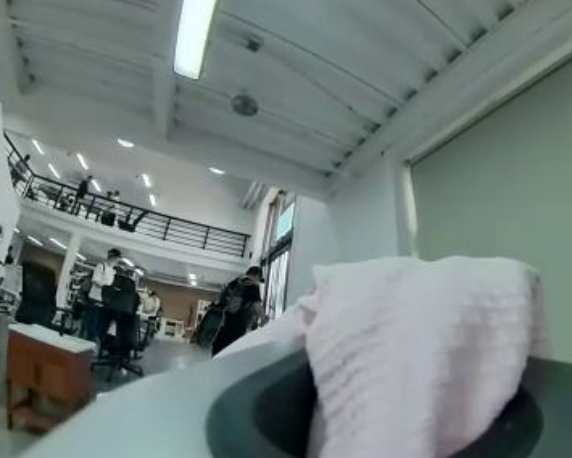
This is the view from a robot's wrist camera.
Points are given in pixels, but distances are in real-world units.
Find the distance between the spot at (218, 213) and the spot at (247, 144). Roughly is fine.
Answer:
360 cm
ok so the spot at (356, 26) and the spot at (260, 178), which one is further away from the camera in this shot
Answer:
The spot at (260, 178)
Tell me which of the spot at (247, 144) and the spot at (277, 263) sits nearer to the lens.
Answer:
The spot at (247, 144)
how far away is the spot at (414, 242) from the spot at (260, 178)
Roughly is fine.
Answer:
183 cm
